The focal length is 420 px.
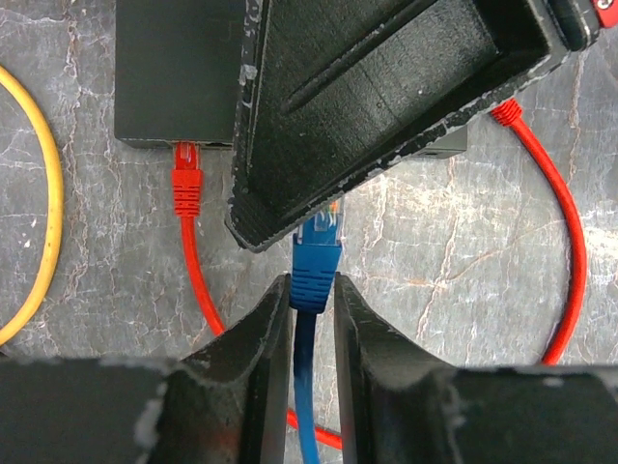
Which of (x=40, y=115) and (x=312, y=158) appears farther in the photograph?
(x=40, y=115)

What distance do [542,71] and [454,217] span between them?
0.491 feet

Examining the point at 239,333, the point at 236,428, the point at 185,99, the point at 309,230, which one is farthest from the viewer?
the point at 185,99

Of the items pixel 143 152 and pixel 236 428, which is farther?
pixel 143 152

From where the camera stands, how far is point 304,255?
0.120m

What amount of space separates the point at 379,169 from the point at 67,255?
17.5cm

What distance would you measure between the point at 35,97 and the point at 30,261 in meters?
0.079

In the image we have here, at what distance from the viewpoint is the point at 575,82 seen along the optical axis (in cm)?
22.3

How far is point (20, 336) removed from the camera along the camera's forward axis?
8.01 inches

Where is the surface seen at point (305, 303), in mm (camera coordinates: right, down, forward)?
(-1, 21, 125)

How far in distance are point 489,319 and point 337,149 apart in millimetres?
168

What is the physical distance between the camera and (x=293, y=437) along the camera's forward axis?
21.4 centimetres

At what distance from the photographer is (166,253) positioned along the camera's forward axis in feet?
0.683

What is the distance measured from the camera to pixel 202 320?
21.0cm

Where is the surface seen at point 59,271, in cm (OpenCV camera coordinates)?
(-12.1, 1.9, 20.4)

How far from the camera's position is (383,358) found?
78mm

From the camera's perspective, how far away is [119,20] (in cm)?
18.1

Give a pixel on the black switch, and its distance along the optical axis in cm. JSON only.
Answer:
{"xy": [179, 69], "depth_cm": 18.3}

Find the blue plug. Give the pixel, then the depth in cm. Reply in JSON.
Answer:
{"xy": [316, 253], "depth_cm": 12.0}
